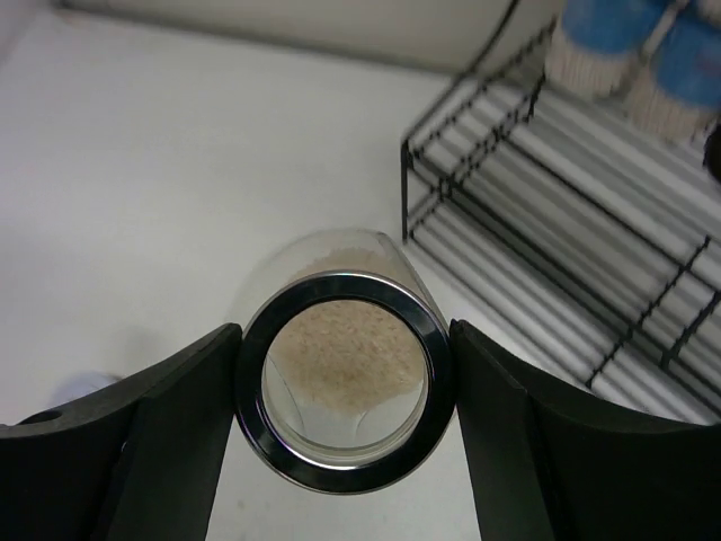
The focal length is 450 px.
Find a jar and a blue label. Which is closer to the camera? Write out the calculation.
Jar: at (346, 374), depth ≈ 15.2 cm
Blue label: at (606, 27), depth ≈ 26.6 cm
Depths: 15.2 < 26.6
Answer: jar
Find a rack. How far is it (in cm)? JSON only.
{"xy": [577, 224], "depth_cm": 44.8}
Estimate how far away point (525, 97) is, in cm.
50.3
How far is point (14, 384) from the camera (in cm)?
45.1
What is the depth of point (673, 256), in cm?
42.9
